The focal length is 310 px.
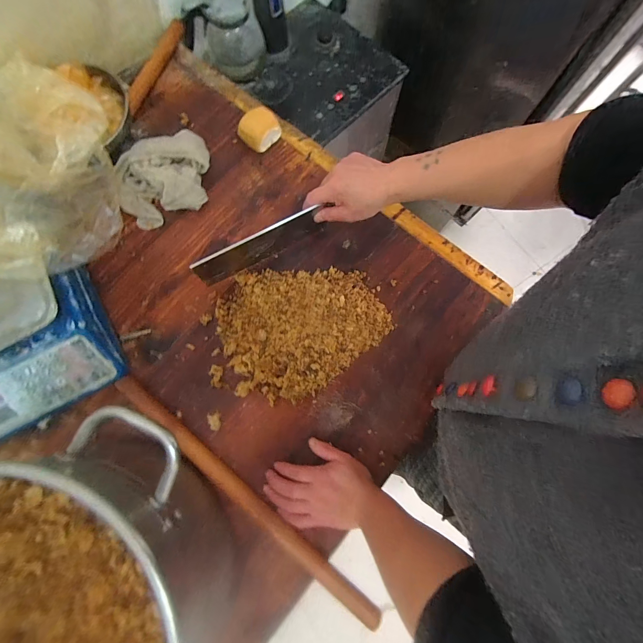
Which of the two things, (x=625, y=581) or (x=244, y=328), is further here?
(x=244, y=328)

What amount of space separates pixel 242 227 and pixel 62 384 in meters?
0.352

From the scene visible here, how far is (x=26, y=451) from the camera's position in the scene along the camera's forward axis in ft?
1.503

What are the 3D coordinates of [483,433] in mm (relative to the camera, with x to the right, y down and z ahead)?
(105, 73, 203)

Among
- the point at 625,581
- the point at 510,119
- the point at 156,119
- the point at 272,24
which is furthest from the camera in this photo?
the point at 510,119

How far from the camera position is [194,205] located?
53.4 centimetres

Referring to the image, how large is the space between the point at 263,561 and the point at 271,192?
56.6 cm

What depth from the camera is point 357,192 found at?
387 mm

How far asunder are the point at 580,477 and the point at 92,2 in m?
0.852

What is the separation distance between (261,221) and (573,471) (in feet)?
1.692

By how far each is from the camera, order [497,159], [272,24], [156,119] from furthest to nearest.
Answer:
[272,24], [156,119], [497,159]

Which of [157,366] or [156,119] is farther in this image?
[156,119]

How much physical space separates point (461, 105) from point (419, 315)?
80.7 centimetres

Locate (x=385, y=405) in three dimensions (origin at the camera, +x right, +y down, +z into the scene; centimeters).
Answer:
(9.7, 12.9, 47.7)

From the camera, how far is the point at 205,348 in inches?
19.46

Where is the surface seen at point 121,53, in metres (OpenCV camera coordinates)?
(-0.379, -0.509, 0.592)

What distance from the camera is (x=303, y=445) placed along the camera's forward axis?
1.502 ft

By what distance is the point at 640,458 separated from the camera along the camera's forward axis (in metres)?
0.130

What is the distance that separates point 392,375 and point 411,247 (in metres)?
0.219

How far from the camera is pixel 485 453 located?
193 millimetres

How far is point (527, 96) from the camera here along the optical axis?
0.898 meters

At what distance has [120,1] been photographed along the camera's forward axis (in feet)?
1.750

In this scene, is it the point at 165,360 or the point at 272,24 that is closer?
the point at 165,360
